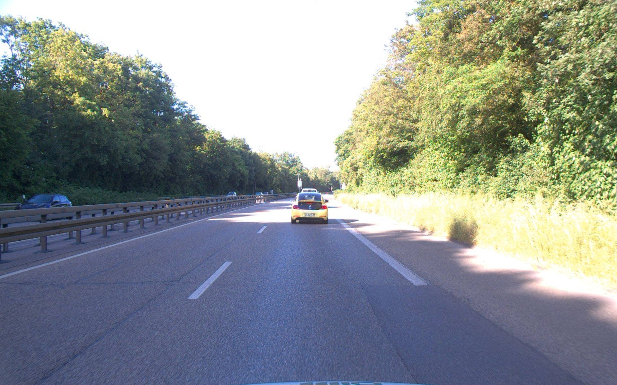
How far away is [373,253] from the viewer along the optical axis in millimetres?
12957

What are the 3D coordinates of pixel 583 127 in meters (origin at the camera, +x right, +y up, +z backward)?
(8.24, 1.80, -15.83)

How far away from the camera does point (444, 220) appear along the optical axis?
1894 cm

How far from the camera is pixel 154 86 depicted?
75.4 metres

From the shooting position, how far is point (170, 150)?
72872 millimetres

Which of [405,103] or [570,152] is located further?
[405,103]

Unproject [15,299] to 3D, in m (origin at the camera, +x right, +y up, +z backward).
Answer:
(-4.05, -1.42, -7.04)

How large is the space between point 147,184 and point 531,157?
206 feet

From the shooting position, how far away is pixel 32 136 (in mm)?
45426

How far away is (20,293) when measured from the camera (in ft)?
24.3

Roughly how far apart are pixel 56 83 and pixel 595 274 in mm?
55368

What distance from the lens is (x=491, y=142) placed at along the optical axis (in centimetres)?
2510

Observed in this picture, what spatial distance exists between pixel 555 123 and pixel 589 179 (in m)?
3.36

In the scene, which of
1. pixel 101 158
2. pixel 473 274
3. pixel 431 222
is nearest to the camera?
pixel 473 274

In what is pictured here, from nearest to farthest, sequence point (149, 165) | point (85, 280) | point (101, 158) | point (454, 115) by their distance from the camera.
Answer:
point (85, 280)
point (454, 115)
point (101, 158)
point (149, 165)

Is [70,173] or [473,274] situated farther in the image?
[70,173]

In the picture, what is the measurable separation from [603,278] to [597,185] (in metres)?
6.06

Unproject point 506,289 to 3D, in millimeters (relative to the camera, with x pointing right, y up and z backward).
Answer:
(3100, -1536, -8341)

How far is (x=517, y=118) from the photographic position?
76.0 ft

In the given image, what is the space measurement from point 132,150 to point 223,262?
54140 millimetres

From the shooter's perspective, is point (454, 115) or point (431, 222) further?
point (454, 115)

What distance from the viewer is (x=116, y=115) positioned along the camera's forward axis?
65435mm

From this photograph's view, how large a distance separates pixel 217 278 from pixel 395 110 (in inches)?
1233
